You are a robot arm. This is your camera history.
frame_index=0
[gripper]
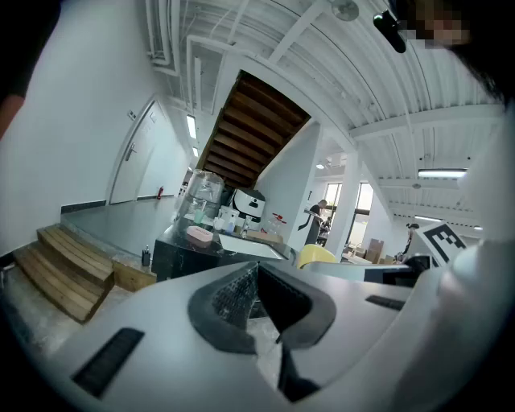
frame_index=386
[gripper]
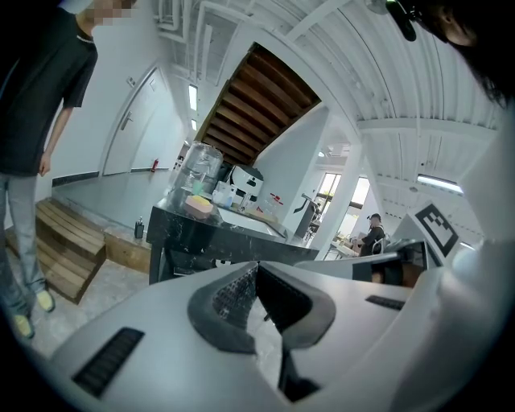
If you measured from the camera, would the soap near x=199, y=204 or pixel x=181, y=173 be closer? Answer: the soap near x=199, y=204
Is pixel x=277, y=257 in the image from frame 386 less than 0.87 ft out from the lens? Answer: no
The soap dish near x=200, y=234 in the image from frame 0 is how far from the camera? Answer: around 1.8 ft
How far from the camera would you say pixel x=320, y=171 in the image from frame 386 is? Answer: around 17.6 ft
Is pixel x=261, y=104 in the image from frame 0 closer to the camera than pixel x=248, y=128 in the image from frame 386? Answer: yes
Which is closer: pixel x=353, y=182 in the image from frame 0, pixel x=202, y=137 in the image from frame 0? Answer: pixel x=353, y=182 in the image from frame 0
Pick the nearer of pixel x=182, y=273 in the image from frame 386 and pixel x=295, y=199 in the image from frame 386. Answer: pixel x=182, y=273 in the image from frame 386
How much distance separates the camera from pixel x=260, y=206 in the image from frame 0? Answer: around 6.7 ft
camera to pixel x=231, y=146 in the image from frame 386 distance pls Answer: around 8.5 ft
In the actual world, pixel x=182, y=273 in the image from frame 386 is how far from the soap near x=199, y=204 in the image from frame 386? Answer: around 1.8 ft
